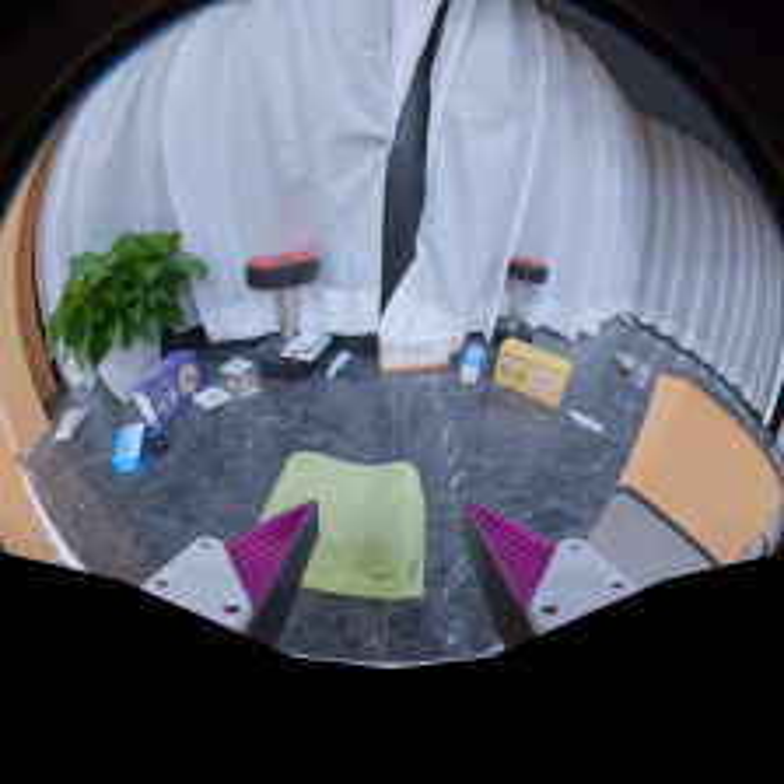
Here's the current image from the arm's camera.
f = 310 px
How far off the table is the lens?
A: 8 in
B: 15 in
B
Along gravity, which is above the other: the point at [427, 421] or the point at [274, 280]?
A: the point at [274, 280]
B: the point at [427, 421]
A
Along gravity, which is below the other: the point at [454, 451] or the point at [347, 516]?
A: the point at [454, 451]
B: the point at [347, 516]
A
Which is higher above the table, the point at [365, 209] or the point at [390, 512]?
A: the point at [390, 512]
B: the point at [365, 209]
B
